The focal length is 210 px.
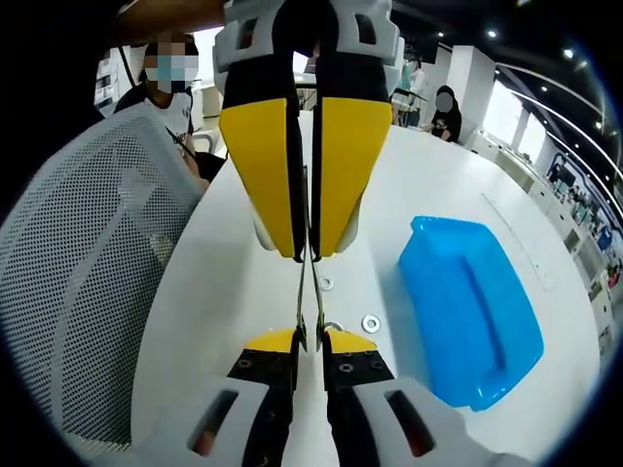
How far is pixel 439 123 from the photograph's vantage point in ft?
5.46

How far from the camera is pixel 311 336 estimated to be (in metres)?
0.14

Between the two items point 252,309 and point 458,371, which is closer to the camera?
point 458,371

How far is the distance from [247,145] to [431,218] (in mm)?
173

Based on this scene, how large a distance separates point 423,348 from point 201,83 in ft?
16.14

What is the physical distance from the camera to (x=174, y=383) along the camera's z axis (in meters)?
0.09

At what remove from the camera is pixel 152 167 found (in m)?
0.17

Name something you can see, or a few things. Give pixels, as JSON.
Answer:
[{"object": "tweezers", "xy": [316, 287]}]

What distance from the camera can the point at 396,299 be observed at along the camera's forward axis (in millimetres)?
167

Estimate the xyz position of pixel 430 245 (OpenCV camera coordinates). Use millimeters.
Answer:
(90, 6, 141)

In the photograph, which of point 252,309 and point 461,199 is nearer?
point 252,309

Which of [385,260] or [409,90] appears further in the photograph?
[409,90]

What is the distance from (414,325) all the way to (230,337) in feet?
0.49

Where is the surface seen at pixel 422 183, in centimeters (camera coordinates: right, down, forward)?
(20.4, -10.2, 33.7)

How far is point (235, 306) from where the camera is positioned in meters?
0.15

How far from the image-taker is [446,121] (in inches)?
61.45

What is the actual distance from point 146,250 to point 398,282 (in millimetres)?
269

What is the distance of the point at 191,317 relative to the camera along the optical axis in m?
0.13
